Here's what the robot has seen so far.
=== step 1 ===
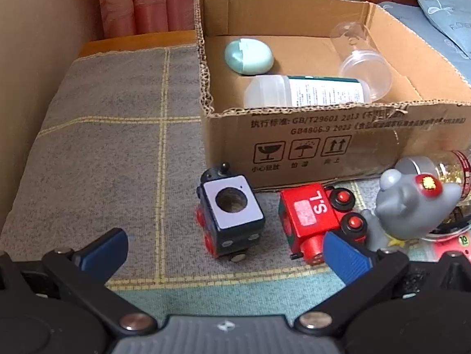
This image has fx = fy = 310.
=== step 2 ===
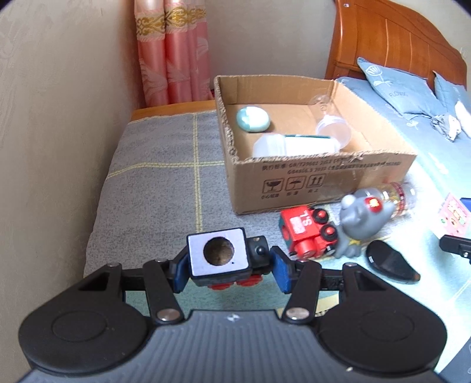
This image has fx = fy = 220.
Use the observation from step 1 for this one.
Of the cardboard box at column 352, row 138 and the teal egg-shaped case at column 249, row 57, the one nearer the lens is the cardboard box.
